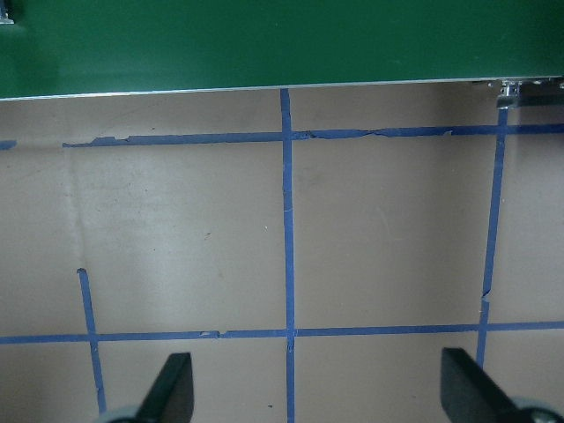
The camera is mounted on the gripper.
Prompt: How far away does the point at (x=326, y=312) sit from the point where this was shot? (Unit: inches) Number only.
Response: 20

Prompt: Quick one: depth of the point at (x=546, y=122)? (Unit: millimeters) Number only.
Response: 449

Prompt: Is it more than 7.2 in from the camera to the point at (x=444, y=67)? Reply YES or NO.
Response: YES

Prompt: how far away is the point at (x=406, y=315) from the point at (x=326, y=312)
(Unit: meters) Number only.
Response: 0.10

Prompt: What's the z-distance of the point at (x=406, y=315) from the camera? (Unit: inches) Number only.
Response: 20

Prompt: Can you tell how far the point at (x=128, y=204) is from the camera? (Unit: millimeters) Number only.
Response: 470

